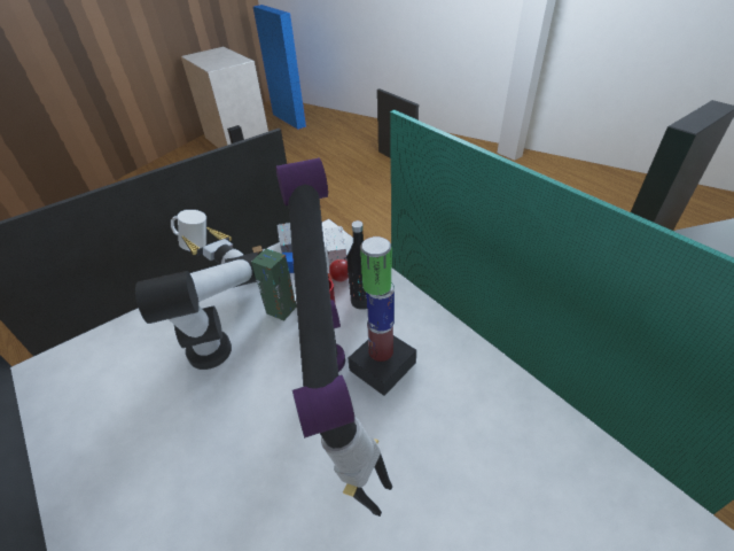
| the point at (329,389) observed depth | 0.64 meters. |
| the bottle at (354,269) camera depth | 1.26 meters. |
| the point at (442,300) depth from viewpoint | 1.97 meters. |
